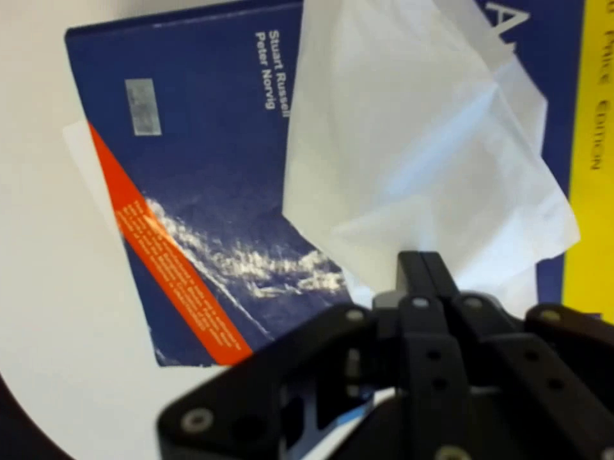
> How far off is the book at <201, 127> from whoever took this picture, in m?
0.221 m
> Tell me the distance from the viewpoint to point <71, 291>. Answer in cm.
31.3 cm
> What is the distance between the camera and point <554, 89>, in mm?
183 mm
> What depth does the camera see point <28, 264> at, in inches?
12.3 in
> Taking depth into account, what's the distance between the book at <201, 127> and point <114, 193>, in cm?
6.1 cm
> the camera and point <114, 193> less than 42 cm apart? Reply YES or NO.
YES
